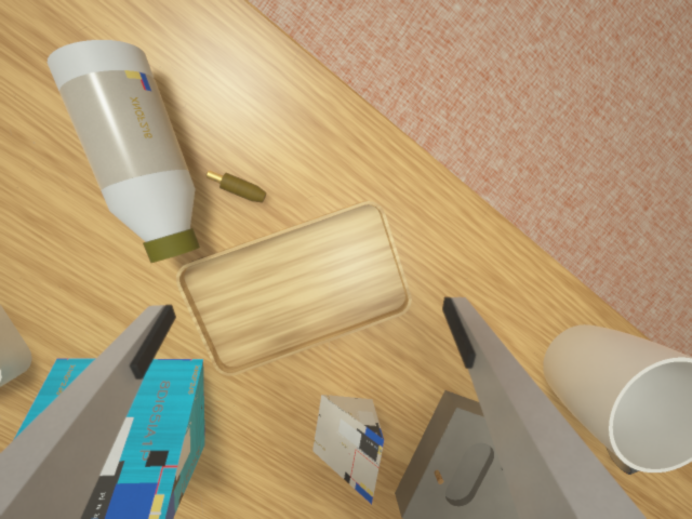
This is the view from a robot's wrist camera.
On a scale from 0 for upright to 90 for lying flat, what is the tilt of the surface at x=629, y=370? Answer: 0 degrees
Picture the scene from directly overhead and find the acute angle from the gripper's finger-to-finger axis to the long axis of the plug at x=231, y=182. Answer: 24 degrees
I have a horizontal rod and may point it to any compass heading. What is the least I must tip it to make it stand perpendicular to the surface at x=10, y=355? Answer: 0 degrees
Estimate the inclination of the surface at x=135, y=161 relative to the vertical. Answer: 72 degrees
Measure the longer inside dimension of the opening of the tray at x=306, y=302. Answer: 145 mm
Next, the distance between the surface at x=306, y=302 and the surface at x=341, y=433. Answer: 100 mm
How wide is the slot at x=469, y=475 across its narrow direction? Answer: 25 mm
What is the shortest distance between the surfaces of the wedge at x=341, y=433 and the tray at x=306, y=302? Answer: 44 mm
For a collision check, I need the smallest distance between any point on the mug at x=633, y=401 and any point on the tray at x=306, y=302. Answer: 122 mm
